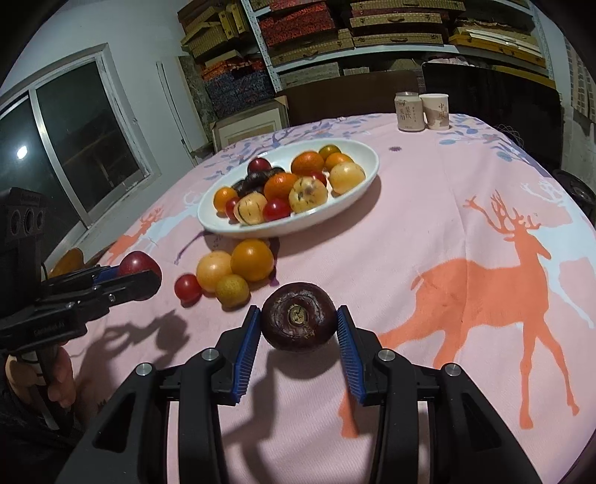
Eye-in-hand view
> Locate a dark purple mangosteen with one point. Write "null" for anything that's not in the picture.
(298, 317)
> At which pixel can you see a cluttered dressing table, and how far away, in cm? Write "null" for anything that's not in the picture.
null
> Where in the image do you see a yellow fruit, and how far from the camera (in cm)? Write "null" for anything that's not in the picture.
(213, 270), 20.0 cm
